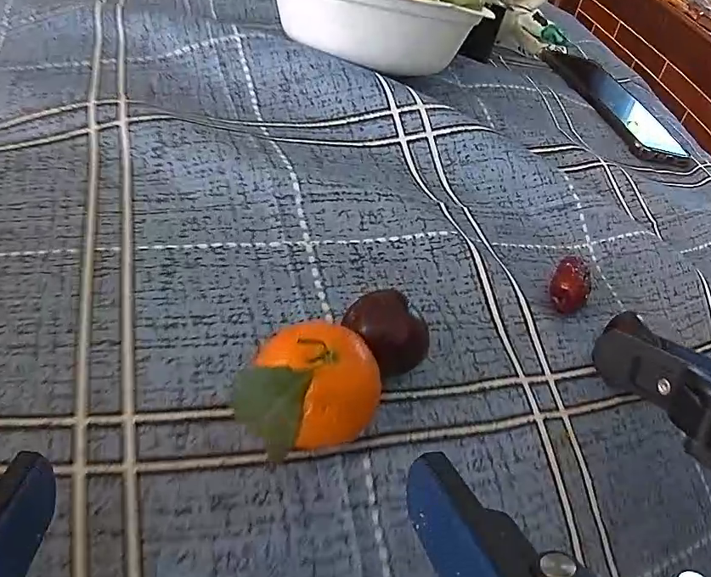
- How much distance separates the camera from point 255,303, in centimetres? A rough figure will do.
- 18 cm
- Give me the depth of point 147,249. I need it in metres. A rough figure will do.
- 0.18 m
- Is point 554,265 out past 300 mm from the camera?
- no
